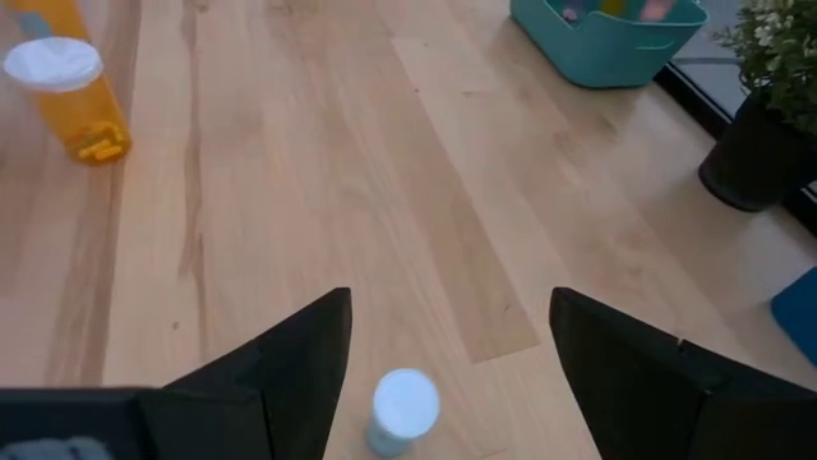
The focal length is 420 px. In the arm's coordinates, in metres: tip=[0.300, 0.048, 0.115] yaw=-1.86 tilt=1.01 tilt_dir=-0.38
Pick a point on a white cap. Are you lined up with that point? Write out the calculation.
White cap: at (405, 408)
Where the gripper would land if lowered vertically: (413, 384)
Offset right in the picture ≈ -0.003 m
Offset up in the picture ≈ -0.009 m
Picture right, in the arm's axes = (cos(yaw), sin(yaw)) = (cos(-1.86), sin(-1.86)) = (-0.285, -0.958)
Picture up, in the arm's axes = (-sin(yaw), cos(yaw)) = (0.958, -0.285)
Move = offset right × picture right + offset up × picture up = -0.003 × (-0.285, -0.958) + (-0.009) × (0.958, -0.285) = (-0.008, 0.005) m
Target = tip + move = (0.300, 0.048) + (-0.008, 0.005) = (0.292, 0.053) m
Length of the move = √((-0.008)² + 0.005²) = 0.009 m
Lined up (within 0.02 m)? 0.009 < 0.02, so yes
